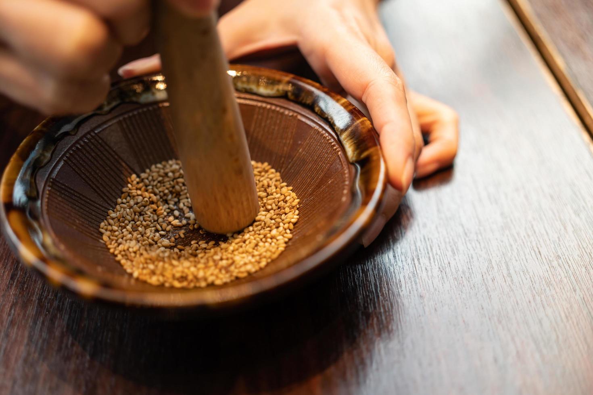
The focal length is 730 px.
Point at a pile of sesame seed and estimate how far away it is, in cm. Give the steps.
Position in the image: (181, 240)
Endpoints: (103, 233), (293, 225)
Size in the image = sqrt((293 - 103)^2 + (233 - 225)^2) = 190 px
True size ≈ 8.0 cm
Distance = focal length * true size / size in the image = 730 * 8.0 / 190 = 30.7 cm
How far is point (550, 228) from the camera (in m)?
0.32
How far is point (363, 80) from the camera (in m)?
0.32
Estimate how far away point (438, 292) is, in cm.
29.7
